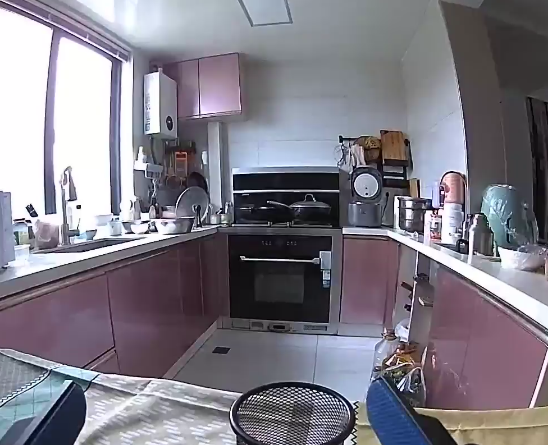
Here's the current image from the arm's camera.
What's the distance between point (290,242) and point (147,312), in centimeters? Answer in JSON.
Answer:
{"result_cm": 126.0}
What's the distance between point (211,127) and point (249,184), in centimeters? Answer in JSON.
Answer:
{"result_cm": 65.1}
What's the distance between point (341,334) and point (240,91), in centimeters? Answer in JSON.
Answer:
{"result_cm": 213.8}
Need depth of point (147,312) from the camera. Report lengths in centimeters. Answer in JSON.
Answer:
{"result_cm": 149.8}
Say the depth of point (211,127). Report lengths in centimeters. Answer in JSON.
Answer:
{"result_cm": 304.5}
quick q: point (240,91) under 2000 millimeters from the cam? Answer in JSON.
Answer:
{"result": false}
